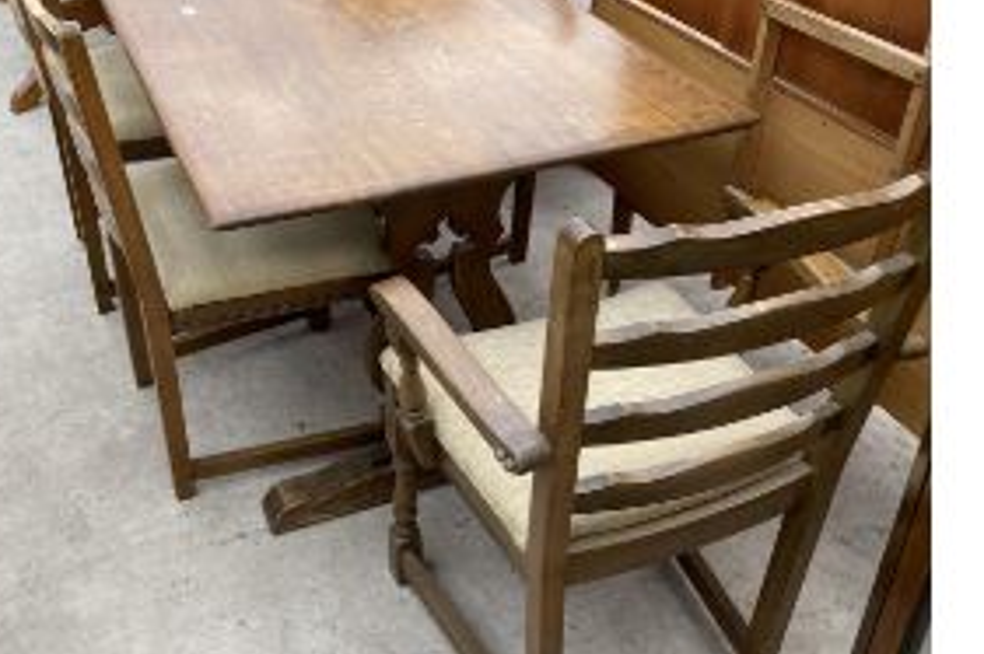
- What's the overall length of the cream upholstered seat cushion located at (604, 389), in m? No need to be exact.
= 0.5
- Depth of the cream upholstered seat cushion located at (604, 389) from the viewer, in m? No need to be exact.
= 1.7
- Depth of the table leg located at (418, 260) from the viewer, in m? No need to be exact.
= 2.0
